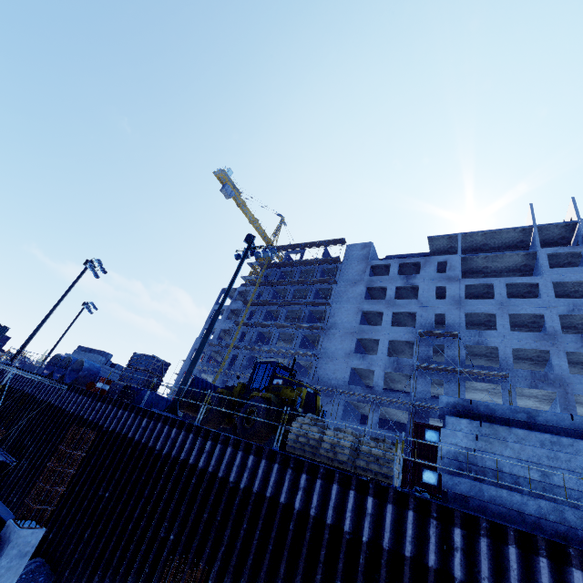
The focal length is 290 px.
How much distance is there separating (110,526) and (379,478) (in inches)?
388

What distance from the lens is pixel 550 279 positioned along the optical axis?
31.2m

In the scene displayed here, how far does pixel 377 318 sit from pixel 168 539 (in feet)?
117

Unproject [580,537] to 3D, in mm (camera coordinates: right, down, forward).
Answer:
(6205, 5287, 6254)

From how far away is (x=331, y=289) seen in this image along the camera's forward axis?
4556 centimetres

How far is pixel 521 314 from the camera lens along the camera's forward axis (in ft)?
101

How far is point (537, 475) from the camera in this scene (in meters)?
7.06

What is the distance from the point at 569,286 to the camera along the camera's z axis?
1241 inches

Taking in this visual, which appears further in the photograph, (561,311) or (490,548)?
(561,311)

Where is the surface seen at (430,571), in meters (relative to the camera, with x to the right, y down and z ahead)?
(3.08, 6.21, 6.46)

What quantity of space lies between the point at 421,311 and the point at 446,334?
4613mm

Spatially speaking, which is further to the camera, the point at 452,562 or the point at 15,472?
the point at 15,472

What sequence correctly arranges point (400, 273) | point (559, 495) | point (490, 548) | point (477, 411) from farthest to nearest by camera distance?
point (400, 273) > point (477, 411) > point (559, 495) > point (490, 548)

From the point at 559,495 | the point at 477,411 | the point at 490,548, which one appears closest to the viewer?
the point at 490,548

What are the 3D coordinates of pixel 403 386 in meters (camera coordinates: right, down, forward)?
(14.38, 12.27, 37.56)

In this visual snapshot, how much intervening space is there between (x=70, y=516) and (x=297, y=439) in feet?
32.2

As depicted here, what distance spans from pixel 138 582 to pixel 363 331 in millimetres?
32012

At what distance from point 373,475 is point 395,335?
92.7 ft

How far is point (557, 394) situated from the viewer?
83.9ft

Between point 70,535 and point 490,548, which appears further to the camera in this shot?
point 70,535

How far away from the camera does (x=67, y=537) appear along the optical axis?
11164 mm

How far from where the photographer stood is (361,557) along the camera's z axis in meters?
7.11

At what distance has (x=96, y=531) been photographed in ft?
35.9
